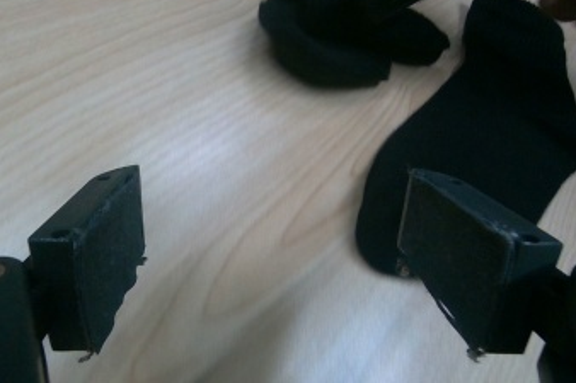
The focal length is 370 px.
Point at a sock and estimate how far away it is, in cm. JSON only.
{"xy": [500, 131], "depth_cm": 19.9}
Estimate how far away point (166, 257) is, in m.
0.127
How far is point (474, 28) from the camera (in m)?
0.255
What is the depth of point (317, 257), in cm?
13.9
